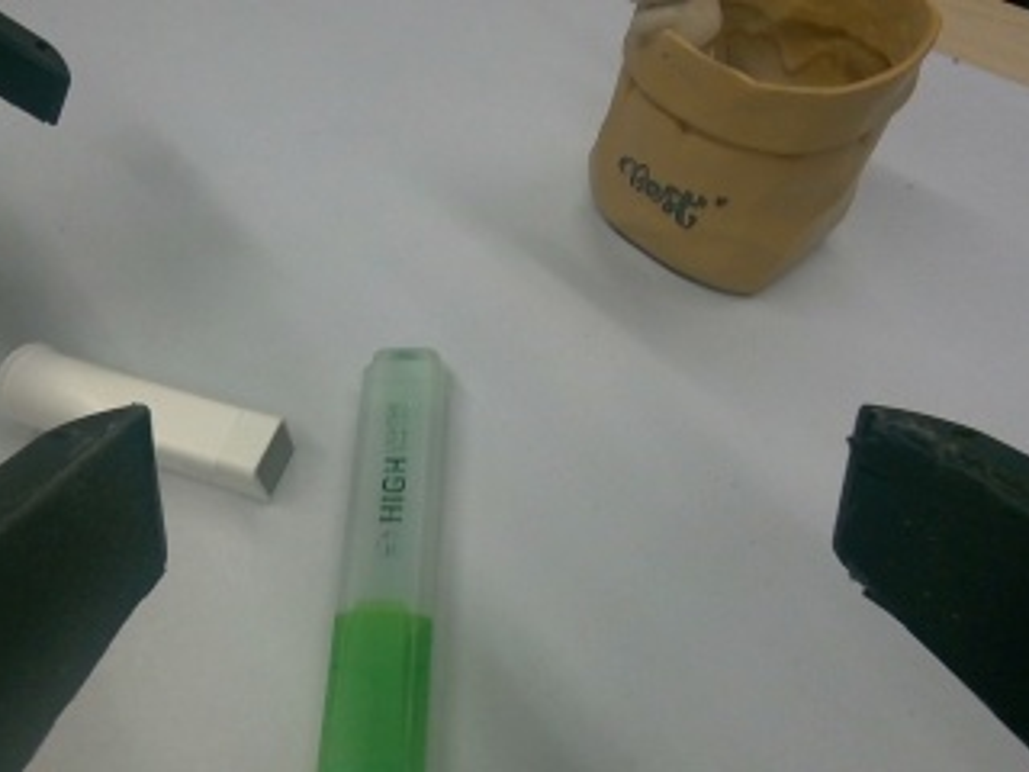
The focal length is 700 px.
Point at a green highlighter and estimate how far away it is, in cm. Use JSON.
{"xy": [374, 741], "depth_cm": 15.3}
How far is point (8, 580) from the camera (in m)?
0.06
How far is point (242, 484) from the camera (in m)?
0.20
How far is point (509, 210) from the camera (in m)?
0.27
